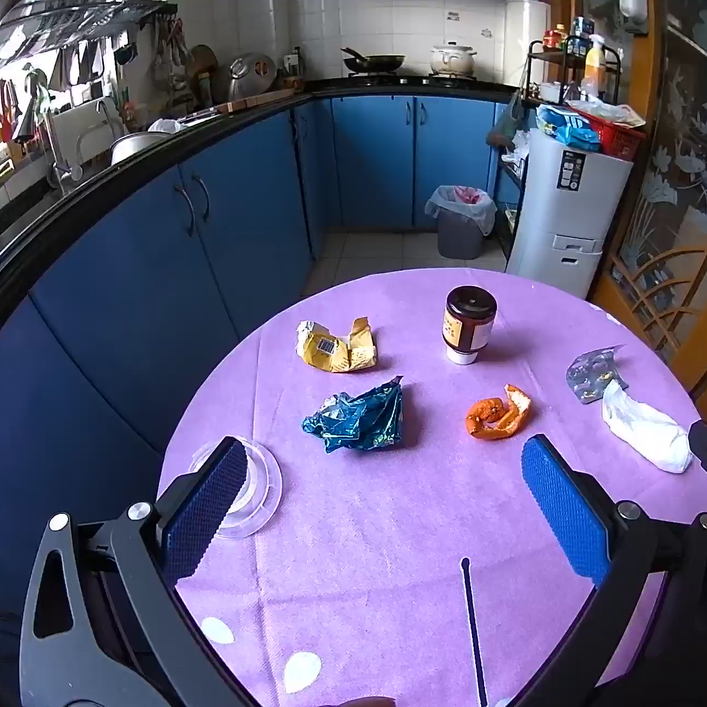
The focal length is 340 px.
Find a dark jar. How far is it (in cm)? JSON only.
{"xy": [469, 323], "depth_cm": 26.5}
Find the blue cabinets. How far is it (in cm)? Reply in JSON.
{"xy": [373, 157], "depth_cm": 138.9}
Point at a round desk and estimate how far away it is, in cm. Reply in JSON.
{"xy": [384, 544], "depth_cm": 20.4}
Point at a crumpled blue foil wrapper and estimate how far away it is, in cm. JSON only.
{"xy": [357, 416], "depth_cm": 24.7}
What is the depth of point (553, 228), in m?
0.972
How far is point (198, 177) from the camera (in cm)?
51.1
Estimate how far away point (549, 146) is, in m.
0.777
